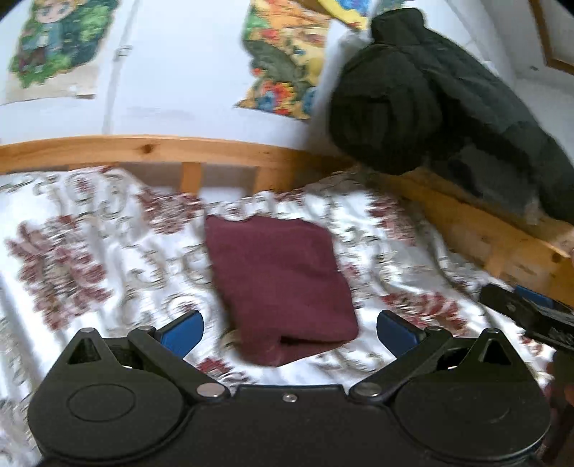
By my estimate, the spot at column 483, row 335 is 7.8 cm from the camera.
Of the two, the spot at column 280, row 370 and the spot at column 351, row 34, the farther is the spot at column 351, row 34.
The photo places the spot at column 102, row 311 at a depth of 28.0 cm.
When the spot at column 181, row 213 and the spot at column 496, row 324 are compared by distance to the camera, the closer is the spot at column 496, row 324.
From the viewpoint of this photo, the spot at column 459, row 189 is 58.2 cm away.
